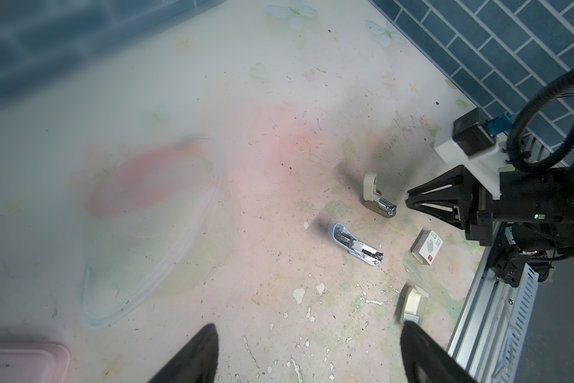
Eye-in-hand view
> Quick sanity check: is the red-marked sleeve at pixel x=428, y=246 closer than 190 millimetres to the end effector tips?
no
